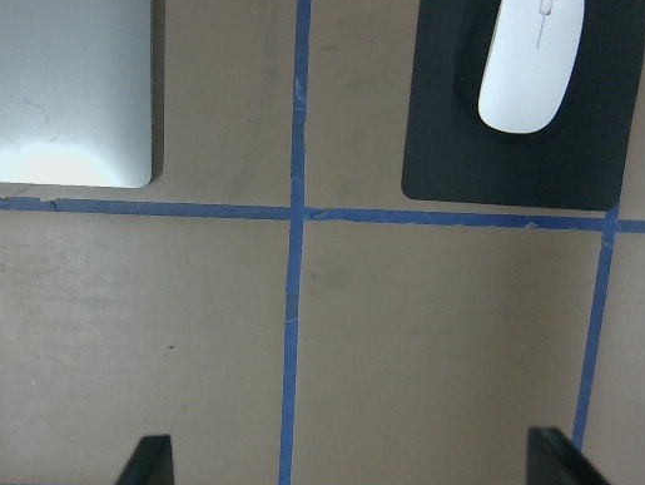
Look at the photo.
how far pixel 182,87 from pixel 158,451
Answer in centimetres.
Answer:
Around 32.7 cm.
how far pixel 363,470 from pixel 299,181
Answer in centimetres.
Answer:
Around 24.5 cm.
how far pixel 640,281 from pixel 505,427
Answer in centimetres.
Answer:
Around 15.7 cm.
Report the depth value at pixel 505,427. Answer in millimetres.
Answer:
482 mm or so.
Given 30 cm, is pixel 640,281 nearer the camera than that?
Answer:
no
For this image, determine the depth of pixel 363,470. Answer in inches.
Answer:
19.1 in, roughly.
